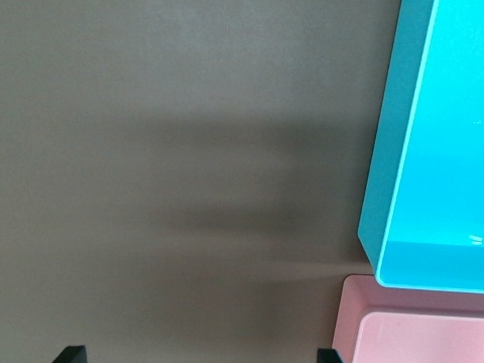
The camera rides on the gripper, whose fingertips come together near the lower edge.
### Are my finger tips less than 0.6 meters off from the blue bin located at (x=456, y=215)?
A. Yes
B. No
A.

